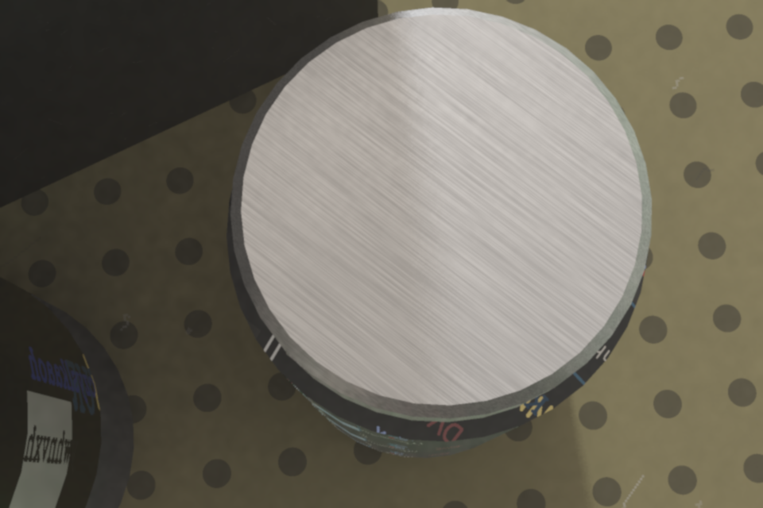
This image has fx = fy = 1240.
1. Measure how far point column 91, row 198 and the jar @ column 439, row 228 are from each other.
7.3 inches
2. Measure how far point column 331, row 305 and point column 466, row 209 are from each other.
1.1 inches
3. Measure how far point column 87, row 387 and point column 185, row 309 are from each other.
2.3 inches
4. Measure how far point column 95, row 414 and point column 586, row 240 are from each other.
6.0 inches
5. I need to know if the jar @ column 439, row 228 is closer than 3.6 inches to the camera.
no
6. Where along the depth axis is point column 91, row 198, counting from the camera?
14.2 inches
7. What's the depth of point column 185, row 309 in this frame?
14.0 inches
